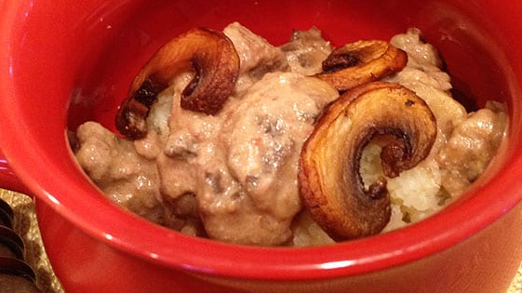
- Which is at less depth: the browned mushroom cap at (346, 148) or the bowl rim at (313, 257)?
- Closer: the bowl rim
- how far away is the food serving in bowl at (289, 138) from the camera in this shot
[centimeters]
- Roughly 24.6 cm.
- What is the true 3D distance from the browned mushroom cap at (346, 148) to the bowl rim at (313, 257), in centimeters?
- The distance is about 4.3 cm.
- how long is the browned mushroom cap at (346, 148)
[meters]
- close to 0.036 m
